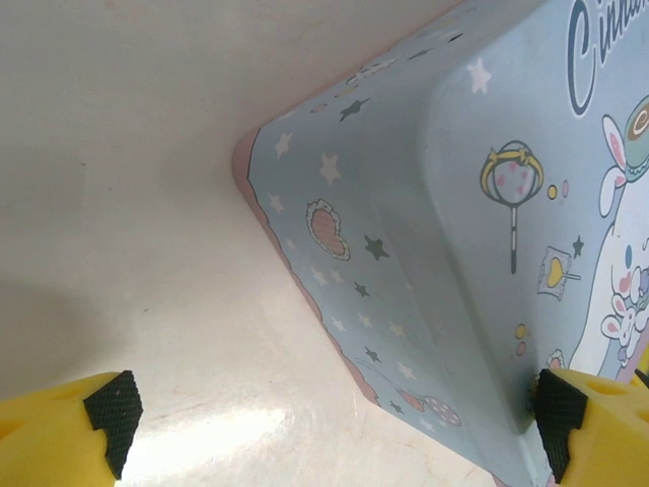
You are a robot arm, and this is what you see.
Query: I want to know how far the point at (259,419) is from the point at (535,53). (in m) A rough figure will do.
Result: 0.13
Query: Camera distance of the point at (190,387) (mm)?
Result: 118
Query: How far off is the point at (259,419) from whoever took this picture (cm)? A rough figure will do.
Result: 13
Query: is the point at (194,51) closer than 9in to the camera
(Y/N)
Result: Y
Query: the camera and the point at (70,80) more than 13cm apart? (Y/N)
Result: N
